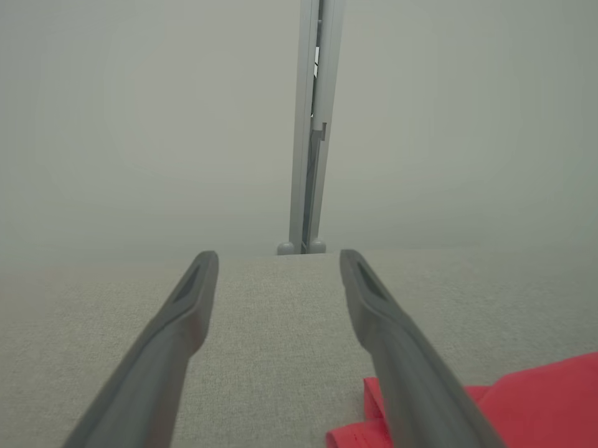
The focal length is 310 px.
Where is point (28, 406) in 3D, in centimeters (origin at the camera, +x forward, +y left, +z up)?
(19.4, 18.3, -12.5)

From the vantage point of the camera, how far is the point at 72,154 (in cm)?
54.2

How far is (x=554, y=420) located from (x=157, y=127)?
0.627 meters

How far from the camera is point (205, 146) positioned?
0.578 metres

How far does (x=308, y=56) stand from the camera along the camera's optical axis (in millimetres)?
544

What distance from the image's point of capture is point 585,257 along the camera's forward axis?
46.1 cm

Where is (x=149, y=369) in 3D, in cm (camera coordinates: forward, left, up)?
(6.0, 3.0, -2.9)

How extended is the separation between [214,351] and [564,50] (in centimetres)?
83.5

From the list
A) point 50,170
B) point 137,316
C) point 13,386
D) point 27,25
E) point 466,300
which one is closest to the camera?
point 13,386

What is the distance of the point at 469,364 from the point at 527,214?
693 millimetres

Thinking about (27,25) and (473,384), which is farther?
(27,25)

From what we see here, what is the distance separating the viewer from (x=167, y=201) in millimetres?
614

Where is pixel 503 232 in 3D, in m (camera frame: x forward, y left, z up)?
(0.792, -0.513, -0.021)

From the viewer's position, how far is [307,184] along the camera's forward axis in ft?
2.200

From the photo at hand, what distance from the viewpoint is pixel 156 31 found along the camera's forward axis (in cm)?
48.0

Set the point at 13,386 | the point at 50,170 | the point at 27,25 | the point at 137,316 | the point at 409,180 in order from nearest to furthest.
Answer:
the point at 13,386 < the point at 137,316 < the point at 27,25 < the point at 50,170 < the point at 409,180

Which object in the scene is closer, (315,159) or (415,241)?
(315,159)

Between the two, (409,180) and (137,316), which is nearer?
(137,316)

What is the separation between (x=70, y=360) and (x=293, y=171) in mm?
485

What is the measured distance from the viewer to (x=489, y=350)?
264mm

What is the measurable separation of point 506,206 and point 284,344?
72.8 centimetres

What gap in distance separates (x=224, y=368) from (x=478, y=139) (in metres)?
0.685

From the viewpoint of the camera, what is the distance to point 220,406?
0.670ft
